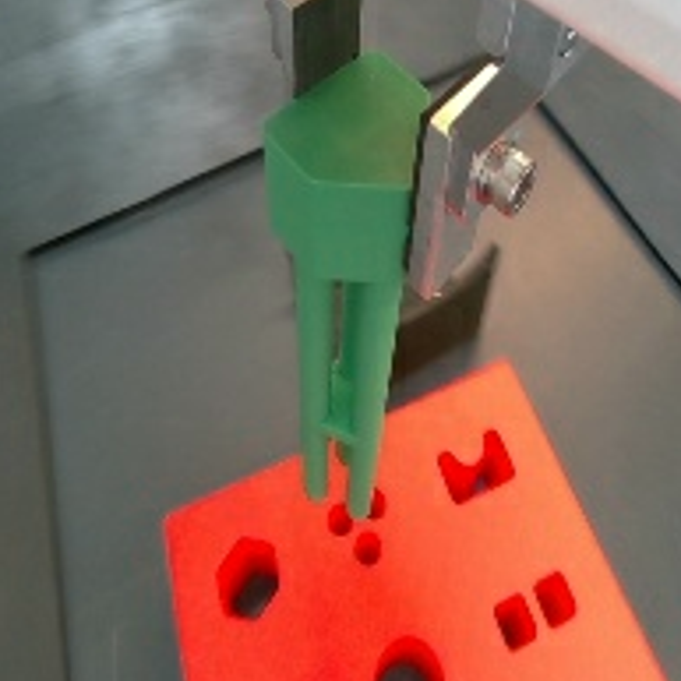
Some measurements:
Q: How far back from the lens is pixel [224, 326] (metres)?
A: about 0.446 metres
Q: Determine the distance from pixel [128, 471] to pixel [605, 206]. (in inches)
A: about 17.0 inches
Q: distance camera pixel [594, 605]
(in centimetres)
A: about 29.8 centimetres
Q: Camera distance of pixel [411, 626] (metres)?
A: about 0.297 metres
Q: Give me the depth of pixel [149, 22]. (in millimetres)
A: about 485 millimetres
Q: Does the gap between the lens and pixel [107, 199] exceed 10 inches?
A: yes
